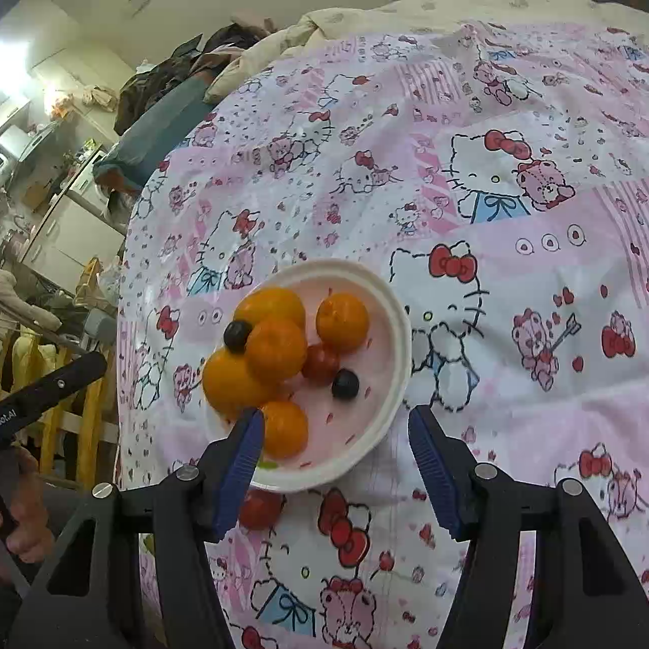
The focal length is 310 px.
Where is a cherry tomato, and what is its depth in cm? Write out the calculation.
Pixel: (322, 363)
Edge pixels: (310, 380), (329, 348)
Apparent size = sqrt((329 - 310)**2 + (380 - 348)**2) = 37 px
Physical size ~ 2.8 cm
Depth = focal length * physical size / apparent size = 310 * 2.8 / 37 = 23.5 cm
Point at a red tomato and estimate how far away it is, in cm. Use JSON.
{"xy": [260, 511], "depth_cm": 20.3}
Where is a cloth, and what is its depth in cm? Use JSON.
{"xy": [581, 327], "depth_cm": 15.6}
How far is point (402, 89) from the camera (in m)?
0.309
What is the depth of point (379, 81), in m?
0.331
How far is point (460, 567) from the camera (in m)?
0.130
